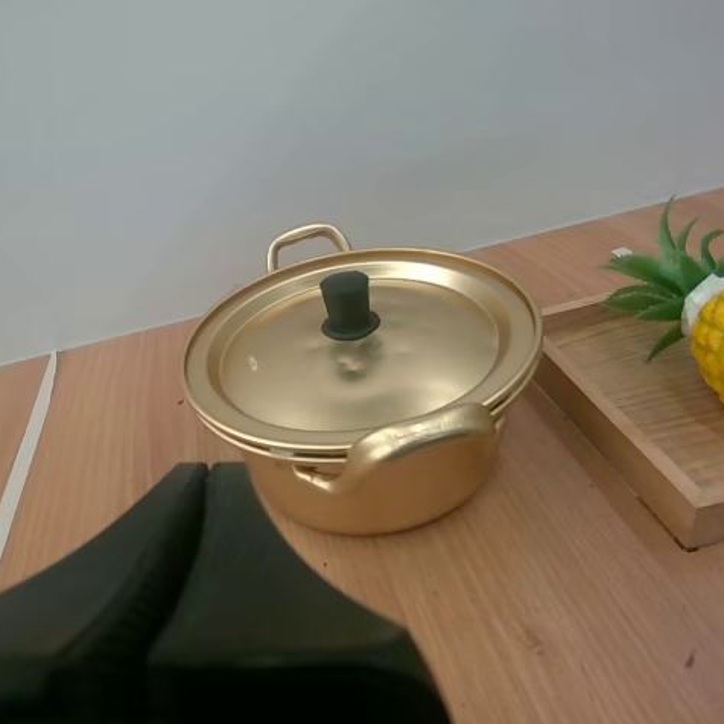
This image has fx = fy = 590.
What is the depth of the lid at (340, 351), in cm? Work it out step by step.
Physical size ≈ 16.9 cm
Opposite edges: (187, 395), (528, 298)
Apparent size = √((528 − 187)² + (395 − 298)²) = 355 px
Distance = focal length × physical size ÷ apparent size = 590 × 16.9 ÷ 355 = 28.1 cm
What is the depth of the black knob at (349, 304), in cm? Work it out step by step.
Physical size ≈ 3.2 cm
Opposite edges: (347, 271), (352, 339)
Apparent size = √((352 − 347)² + (339 − 271)²) = 68 px
Distance = focal length × physical size ÷ apparent size = 590 × 3.2 ÷ 68 = 27.8 cm
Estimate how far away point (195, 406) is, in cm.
26.3
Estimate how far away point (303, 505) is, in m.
0.268
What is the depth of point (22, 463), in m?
0.383
